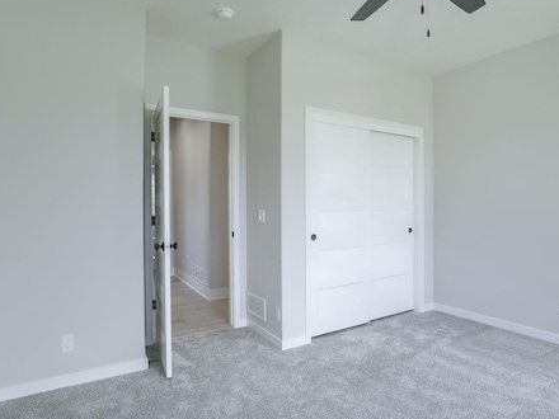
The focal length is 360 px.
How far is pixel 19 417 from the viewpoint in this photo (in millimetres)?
2280

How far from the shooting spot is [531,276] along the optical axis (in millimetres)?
3226

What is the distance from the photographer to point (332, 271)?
11.5ft

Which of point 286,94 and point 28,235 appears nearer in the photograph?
point 28,235

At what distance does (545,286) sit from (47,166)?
4.22 meters

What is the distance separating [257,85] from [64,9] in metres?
1.60

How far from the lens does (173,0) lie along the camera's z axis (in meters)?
2.82

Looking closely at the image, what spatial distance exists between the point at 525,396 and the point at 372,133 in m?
2.70

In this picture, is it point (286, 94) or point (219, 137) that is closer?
point (286, 94)

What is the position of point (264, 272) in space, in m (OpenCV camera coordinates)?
(-0.12, 0.61, 3.45)

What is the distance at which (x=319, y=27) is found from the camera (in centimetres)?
313

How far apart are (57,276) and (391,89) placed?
11.6 feet

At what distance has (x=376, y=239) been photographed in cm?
387

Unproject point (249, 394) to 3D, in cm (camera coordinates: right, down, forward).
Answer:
(-19, 124, 241)

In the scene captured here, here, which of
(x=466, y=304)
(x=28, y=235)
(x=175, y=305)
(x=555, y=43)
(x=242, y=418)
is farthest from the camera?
(x=175, y=305)

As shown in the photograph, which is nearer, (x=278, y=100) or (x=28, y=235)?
(x=28, y=235)

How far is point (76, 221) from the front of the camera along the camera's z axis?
2669mm

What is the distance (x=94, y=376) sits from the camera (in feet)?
8.85

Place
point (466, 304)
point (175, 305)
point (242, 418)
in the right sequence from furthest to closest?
point (175, 305) > point (466, 304) > point (242, 418)

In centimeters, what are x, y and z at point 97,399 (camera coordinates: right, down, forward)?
(-117, 124, 244)

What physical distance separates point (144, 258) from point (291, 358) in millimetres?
1515

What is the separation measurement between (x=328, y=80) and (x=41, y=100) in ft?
7.57

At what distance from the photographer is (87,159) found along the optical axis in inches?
106
